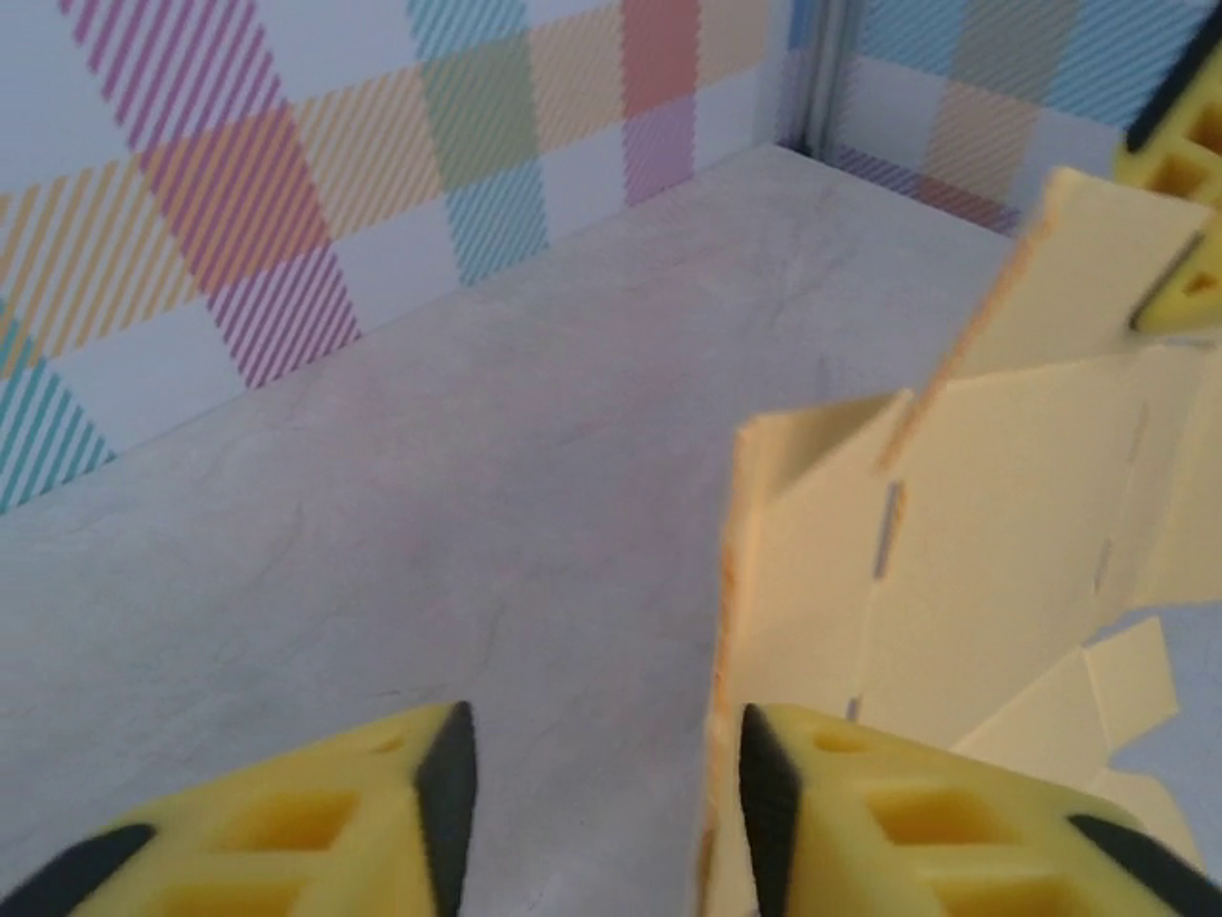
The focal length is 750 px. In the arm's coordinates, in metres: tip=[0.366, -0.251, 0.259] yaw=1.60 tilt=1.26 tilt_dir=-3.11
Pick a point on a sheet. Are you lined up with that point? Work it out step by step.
Sheet: pixel (955, 554)
Where the gripper would land if it went straight down: below the image
Gap right in the image: about 0.075 m
Gap up in the image: about 0.059 m
Image right, in the arm's axes = (cos(yaw), sin(yaw)) = (cos(1.60), sin(1.60)) = (-0.029, 1.000)
Image up, in the arm's axes = (-sin(yaw), cos(yaw)) = (-1.000, -0.029)
Move = gap right * image right + gap up * image up = 0.075 * (-0.029, 1.000) + 0.059 * (-1.000, -0.029) = (-0.061, 0.073) m
New position = tip + move = (0.366, -0.251) + (-0.061, 0.073) = (0.305, -0.178) m
Length of the move = sqrt((-0.061)^2 + 0.073^2) = 0.095 m
Lined up (within 0.02 m)? 0.095 >= 0.02, so no
